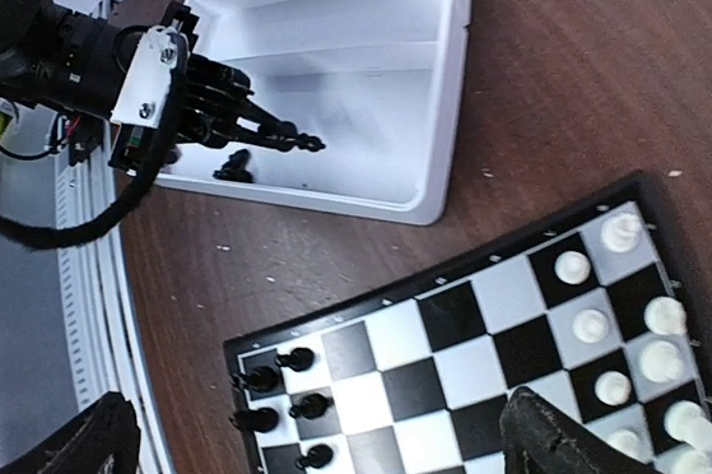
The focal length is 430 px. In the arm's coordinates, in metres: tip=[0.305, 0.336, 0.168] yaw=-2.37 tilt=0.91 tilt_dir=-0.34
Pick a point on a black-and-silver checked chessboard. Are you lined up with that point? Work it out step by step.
Black-and-silver checked chessboard: pixel (422, 359)
Where the gripper would land if lowered vertically: (449, 377)
Offset right in the image: about -0.014 m
Offset up in the image: about 0.010 m
Image right, in the arm's axes = (cos(yaw), sin(yaw)) = (cos(-2.37), sin(-2.37)) = (-0.717, -0.697)
Image up, in the arm's axes = (-sin(yaw), cos(yaw)) = (0.697, -0.717)
Move = offset right * image right + offset up * image up = -0.014 * (-0.717, -0.697) + 0.010 * (0.697, -0.717) = (0.017, 0.003) m
Target = tip + move = (0.305, 0.336) + (0.017, 0.003) = (0.322, 0.339) m
Length of the move = sqrt(0.017^2 + 0.003^2) = 0.017 m
Lined up (within 0.02 m)? 0.017 < 0.02, so yes
